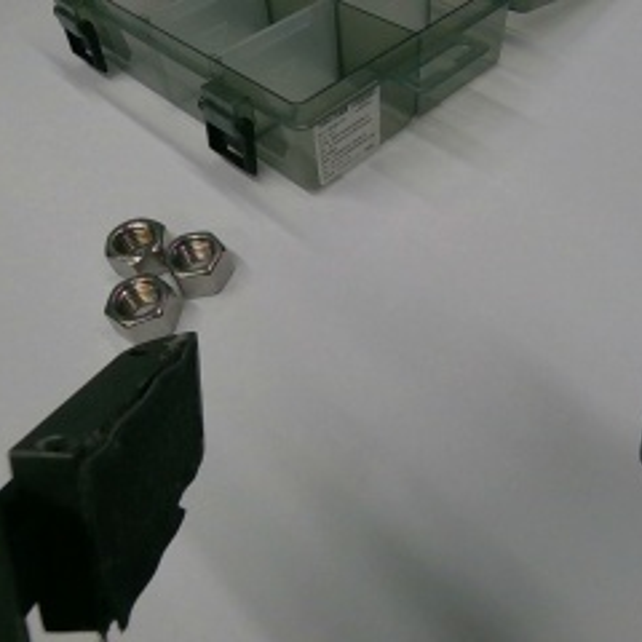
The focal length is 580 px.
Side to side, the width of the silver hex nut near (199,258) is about 2.0 centimeters.
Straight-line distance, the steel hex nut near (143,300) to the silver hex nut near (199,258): 2.6 centimeters.
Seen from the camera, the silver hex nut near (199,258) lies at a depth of 21.6 centimeters.
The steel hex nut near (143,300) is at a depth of 20.5 centimeters.
